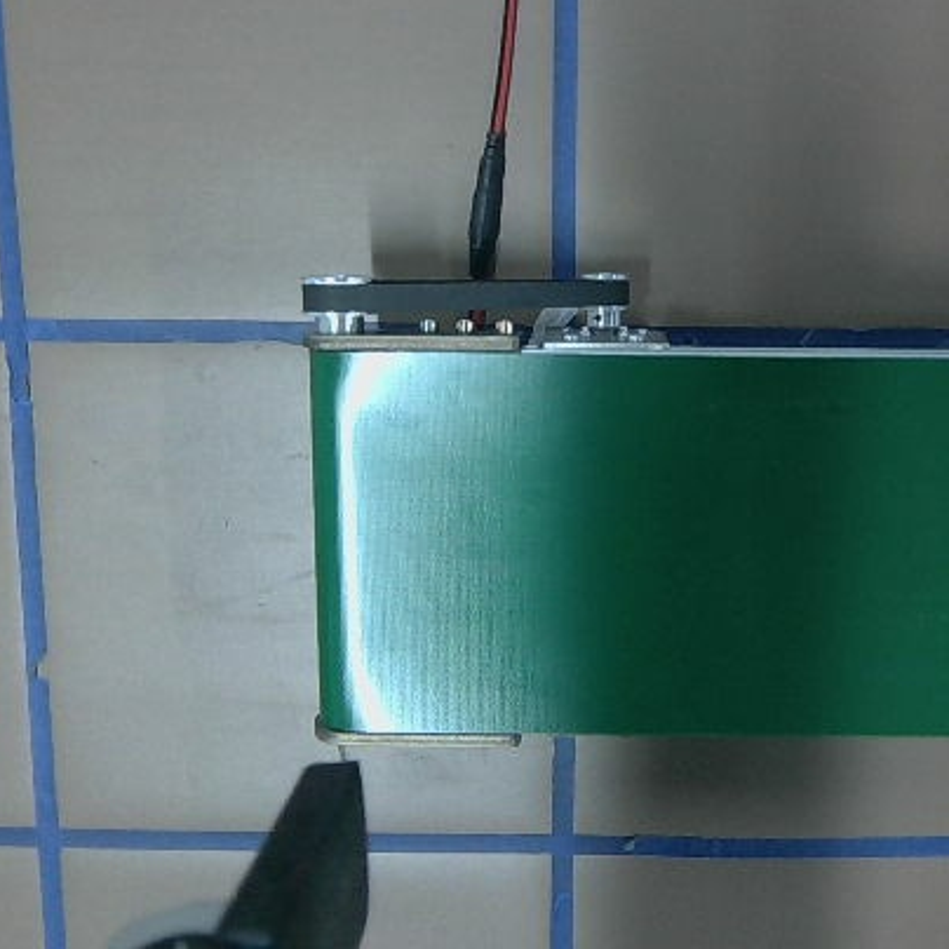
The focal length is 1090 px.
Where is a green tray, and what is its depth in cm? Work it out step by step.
Location: (574, 543)
Opposite edges: (828, 735), (830, 357)
Size in the image = √((830 − 828)² + (735 − 357)²) = 378 px
Actual size ≈ 14.6 cm
Depth = focal length × actual size / size in the image = 1090 × 14.6 / 378 = 42.1 cm
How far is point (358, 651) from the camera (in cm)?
41.7
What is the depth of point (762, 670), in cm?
41.8
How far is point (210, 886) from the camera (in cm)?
51.2
